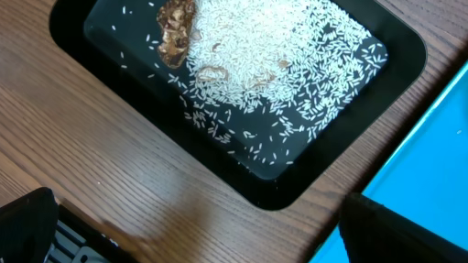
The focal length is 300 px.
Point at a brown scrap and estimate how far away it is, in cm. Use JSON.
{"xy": [174, 28], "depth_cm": 25.8}
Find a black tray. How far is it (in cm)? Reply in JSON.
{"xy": [80, 16], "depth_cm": 28.8}
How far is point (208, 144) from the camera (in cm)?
29.2
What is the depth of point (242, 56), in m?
0.273
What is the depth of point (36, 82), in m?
0.323
